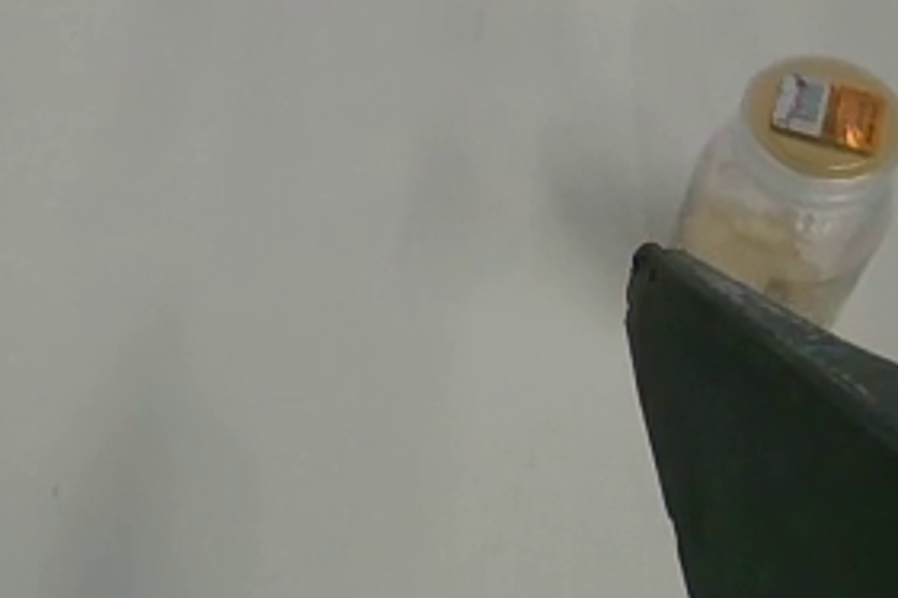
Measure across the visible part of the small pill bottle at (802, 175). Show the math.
True size ~ 4.7 cm
Endpoints: (719, 130), (887, 222)
Size in the image = sqrt((887 - 719)**2 + (222 - 130)**2) = 192 px
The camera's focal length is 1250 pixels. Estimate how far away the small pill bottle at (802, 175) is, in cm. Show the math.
Depth = focal length * true size / size in the image = 1250 * 4.7 / 192 = 30.6 cm
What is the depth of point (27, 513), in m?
0.360
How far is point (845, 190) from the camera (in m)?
0.298
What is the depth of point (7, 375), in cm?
38.8
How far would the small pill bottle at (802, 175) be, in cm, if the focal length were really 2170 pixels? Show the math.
Depth = focal length * true size / size in the image = 2170 * 4.7 / 192 = 53.1 cm
